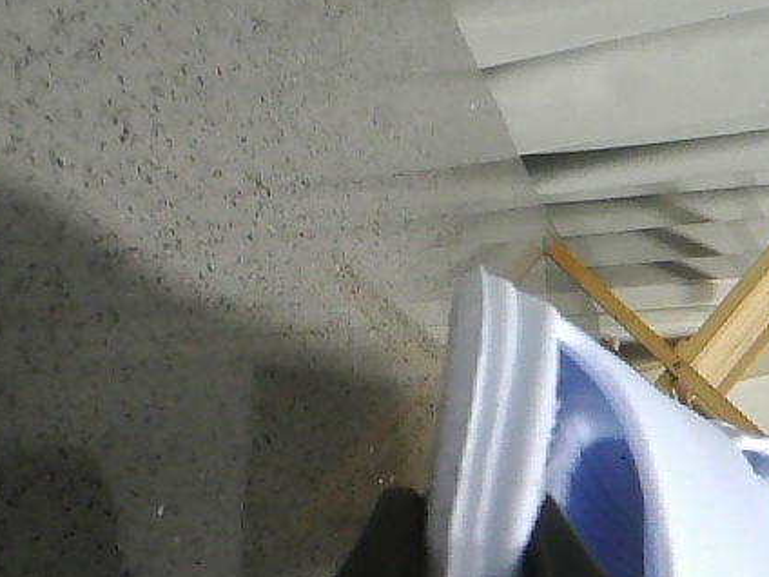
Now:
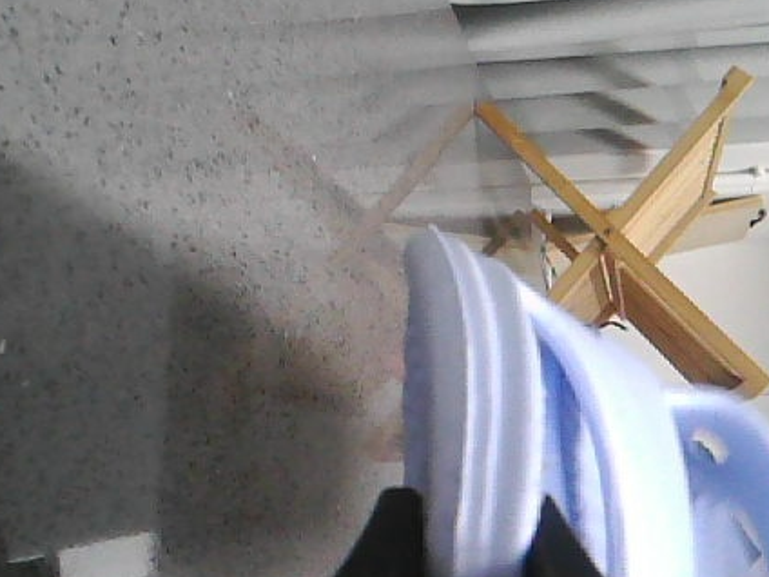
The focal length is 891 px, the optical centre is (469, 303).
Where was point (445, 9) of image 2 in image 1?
[514, 160]
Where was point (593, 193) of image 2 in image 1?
[660, 322]
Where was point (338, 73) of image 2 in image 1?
[413, 218]
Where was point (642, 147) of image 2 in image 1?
[708, 277]
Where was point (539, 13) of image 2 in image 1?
[600, 155]
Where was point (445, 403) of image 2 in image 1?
moved
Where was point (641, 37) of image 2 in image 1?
[698, 174]
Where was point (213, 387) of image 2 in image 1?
[297, 502]
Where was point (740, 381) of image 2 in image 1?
out of view
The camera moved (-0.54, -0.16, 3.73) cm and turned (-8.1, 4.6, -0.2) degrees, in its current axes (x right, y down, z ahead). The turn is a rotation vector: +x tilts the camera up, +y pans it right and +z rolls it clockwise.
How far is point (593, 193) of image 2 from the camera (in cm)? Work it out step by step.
Same point in image 1: (660, 322)
Lens distortion: small
With the camera's turn undone = (660, 322) rotated by (8.1, -4.6, 0.2) degrees = (587, 197)
Parallax in x = 587 − 593 = -6 px, too small to triangulate
Depth ≈ 145.7 cm
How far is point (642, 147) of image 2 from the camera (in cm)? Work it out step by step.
Same point in image 1: (708, 277)
Lens distortion: small
With the camera's turn undone = (708, 277) rotated by (8.1, -4.6, 0.2) degrees = (636, 152)
Parallax in x = 636 − 642 = -6 px, too small to triangulate
Depth ≈ 127.2 cm
